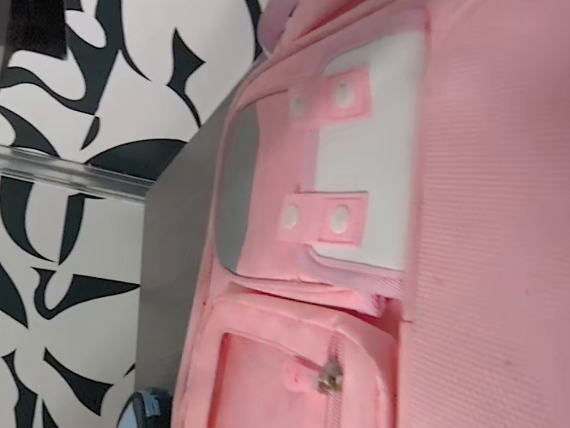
(1) I'm wondering how far the point at (284, 249) is from the point at (405, 290).
a) 88 millimeters
b) 131 millimeters
c) 59 millimeters
Solution: a
(2) What's the camera depth reading for the point at (273, 334)?
a) 453 millimeters
b) 202 millimeters
c) 678 millimeters
d) 302 millimeters
Solution: d
(3) From the camera's point of view, is the point at (242, 63) or the point at (284, 249) farther away?
a) the point at (284, 249)
b) the point at (242, 63)
Solution: b
(4) Seen from the camera, which is farther off, the point at (296, 400) or the point at (405, 290)?
a) the point at (296, 400)
b) the point at (405, 290)
Solution: a
